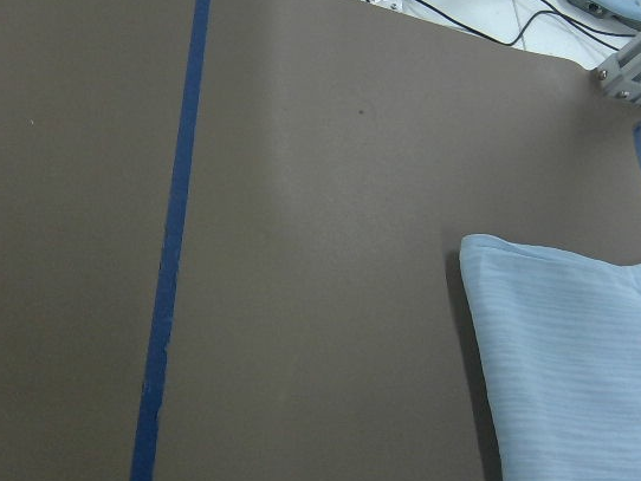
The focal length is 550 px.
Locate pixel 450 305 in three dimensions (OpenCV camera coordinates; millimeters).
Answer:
(82, 41, 352)

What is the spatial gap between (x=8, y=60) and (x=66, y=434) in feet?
0.70

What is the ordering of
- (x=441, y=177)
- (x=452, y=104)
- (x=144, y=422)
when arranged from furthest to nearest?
(x=452, y=104) > (x=441, y=177) > (x=144, y=422)

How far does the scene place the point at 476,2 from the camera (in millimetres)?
696

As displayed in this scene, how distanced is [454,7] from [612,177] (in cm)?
32.2

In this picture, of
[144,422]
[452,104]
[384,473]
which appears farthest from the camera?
[452,104]

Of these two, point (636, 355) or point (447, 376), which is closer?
point (447, 376)

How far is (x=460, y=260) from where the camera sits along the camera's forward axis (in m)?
0.37

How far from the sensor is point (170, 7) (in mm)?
373

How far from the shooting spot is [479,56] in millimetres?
475

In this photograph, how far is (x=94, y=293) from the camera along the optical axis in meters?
0.27

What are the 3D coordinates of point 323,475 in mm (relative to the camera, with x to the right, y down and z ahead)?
(1, 119, 278)

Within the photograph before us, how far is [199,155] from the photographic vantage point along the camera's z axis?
0.33m

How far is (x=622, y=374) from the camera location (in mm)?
377

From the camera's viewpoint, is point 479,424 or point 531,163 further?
point 531,163

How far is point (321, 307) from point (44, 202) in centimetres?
15.9

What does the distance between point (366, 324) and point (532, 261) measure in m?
0.14

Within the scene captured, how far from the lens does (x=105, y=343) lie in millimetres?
267

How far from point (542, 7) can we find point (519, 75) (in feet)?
1.11

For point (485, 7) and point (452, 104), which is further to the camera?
point (485, 7)

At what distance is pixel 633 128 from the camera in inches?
20.09

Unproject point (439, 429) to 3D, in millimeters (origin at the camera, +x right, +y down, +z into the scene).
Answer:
(67, 107, 312)

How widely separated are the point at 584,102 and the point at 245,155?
33.5cm
